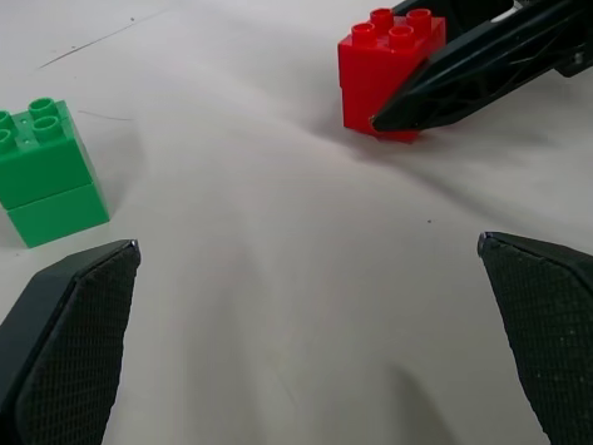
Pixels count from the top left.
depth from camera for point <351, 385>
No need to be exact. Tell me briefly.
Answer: Roughly 0.13 m.
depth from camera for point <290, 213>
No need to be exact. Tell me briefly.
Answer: Roughly 0.18 m.
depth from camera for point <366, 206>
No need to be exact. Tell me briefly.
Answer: Roughly 0.18 m.
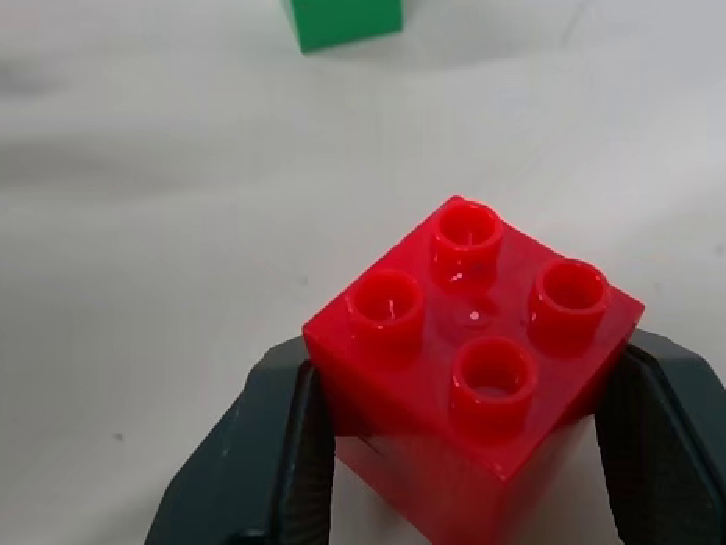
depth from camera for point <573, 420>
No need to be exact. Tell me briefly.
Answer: Roughly 0.08 m.
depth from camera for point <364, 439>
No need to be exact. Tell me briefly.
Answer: Roughly 0.09 m.
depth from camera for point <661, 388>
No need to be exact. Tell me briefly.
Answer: Roughly 0.07 m.
